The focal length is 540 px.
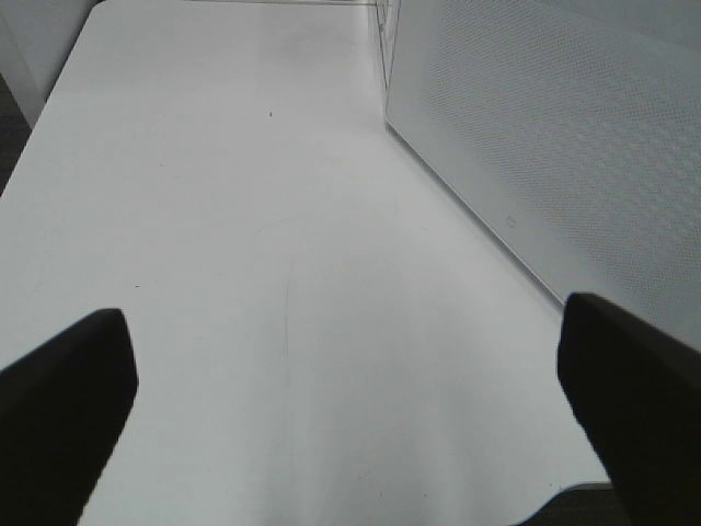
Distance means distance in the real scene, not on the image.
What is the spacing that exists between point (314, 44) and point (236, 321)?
37.0 centimetres

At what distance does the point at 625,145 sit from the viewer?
305mm

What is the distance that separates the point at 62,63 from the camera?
585 millimetres

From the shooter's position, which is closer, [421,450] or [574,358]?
[574,358]

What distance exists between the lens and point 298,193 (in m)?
0.49

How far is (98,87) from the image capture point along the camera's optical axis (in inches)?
22.18

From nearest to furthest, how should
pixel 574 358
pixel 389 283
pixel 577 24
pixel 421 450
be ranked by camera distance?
1. pixel 574 358
2. pixel 577 24
3. pixel 421 450
4. pixel 389 283

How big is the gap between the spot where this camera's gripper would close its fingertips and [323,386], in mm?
267

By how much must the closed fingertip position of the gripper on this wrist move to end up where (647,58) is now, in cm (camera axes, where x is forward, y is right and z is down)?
(15.3, 15.0, -12.2)

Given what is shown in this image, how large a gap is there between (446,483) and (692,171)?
0.753 feet

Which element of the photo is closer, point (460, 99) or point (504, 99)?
point (504, 99)

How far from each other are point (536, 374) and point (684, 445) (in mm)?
326

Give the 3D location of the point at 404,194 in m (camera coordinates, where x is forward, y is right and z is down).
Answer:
(0.494, 0.051, -0.041)

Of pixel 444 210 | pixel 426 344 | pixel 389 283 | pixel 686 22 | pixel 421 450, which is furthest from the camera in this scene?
pixel 444 210

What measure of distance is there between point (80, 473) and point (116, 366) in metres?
0.02

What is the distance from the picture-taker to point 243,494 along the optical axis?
0.33 metres

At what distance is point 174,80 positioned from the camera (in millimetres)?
577

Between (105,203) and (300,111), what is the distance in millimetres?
209

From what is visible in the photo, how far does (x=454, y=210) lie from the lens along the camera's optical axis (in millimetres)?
485

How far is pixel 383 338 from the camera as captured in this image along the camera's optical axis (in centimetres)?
40.4

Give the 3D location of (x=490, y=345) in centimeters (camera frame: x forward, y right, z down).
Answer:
(40.5, 10.6, 8.0)

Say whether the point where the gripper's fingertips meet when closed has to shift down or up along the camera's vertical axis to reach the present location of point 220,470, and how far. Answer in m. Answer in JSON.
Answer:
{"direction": "down", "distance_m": 0.113}

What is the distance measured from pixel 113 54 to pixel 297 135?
24.0 cm

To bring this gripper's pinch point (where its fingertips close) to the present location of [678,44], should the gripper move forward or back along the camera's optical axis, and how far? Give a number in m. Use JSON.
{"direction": "forward", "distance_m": 0.137}

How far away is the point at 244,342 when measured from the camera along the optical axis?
1.298 ft

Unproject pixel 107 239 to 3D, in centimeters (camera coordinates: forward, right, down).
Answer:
(44.5, -19.7, 0.0)
